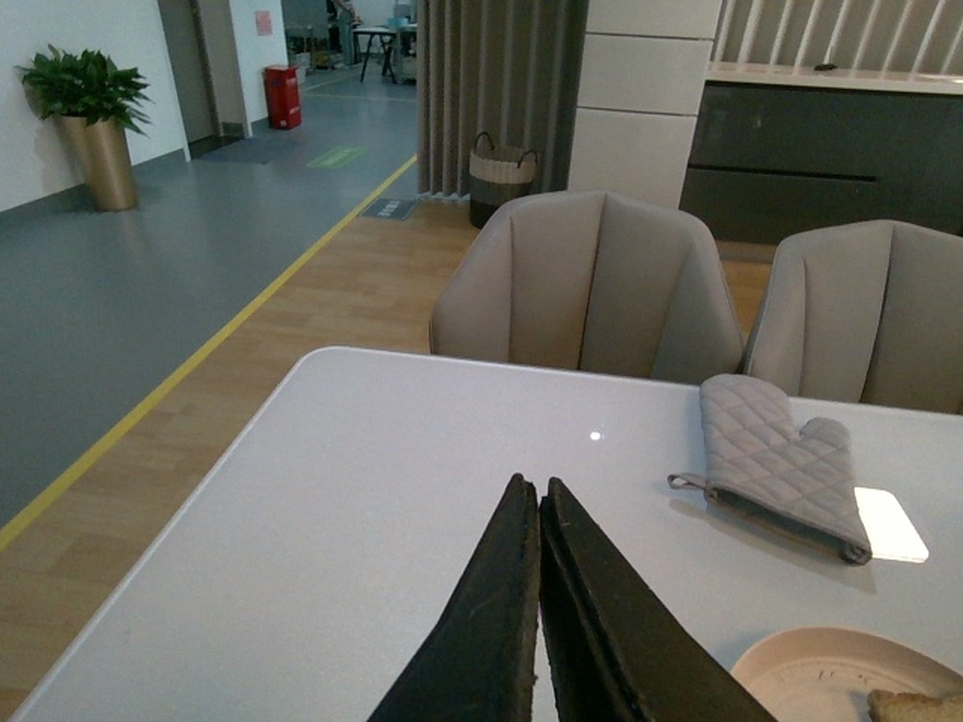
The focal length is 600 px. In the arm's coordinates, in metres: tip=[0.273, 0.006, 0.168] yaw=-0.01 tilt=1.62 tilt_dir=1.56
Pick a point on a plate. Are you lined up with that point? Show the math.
Plate: pixel (810, 673)
Where the gripper would land if lowered vertically: below the picture
Offset right in the picture ≈ 0.244 m
Offset up in the picture ≈ 0.202 m
Picture right, in the arm's axes = (cos(yaw), sin(yaw)) = (cos(-0.01), sin(-0.01)) = (1.000, -0.010)
Picture up, in the arm's axes = (-sin(yaw), cos(yaw)) = (0.010, 1.000)
Move = offset right * picture right + offset up * picture up = 0.244 * (1.000, -0.010) + 0.202 * (0.010, 1.000) = (0.246, 0.200) m
Goal = tip + move = (0.273, 0.006) + (0.246, 0.200) = (0.519, 0.206) m
Length of the move = sqrt(0.246^2 + 0.200^2) = 0.317 m
Lined up (within 0.02 m)? 0.317 >= 0.02, so no
